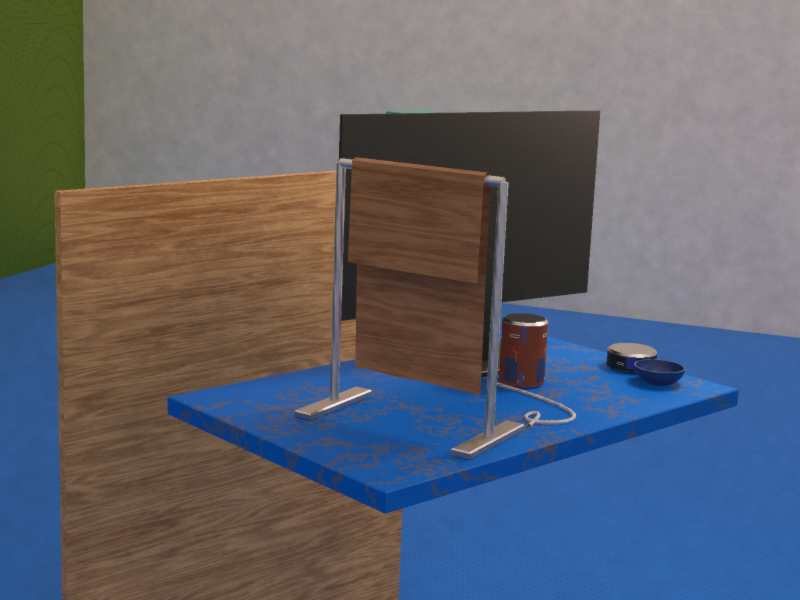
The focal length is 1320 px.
viewer distance to the bowl at <659, 371> (feet):
7
sensor-to-can at <628, 356> distance (feet):
7
pixel <544, 202> depth (feet):
8
farther item, pixel <361, 327> vs pixel <557, 277>:
pixel <557, 277>
